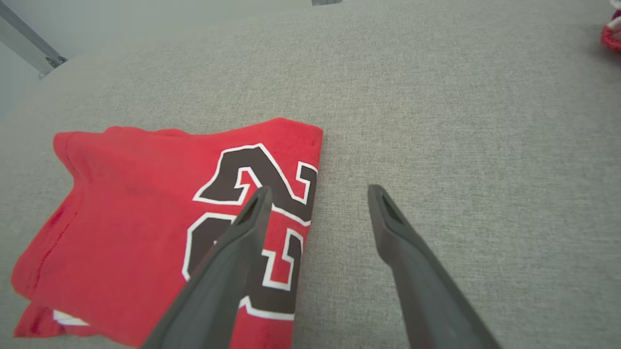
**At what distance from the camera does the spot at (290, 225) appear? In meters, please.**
Estimated at 0.131 m.

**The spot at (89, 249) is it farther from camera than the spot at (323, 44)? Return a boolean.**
False

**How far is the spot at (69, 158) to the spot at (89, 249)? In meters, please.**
It's about 0.075 m.

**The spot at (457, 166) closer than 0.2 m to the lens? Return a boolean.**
True

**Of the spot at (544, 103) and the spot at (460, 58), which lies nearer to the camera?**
The spot at (544, 103).

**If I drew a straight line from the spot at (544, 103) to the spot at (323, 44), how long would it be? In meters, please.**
Best guess: 0.198 m.

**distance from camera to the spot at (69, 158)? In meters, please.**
I'd estimate 0.176 m.

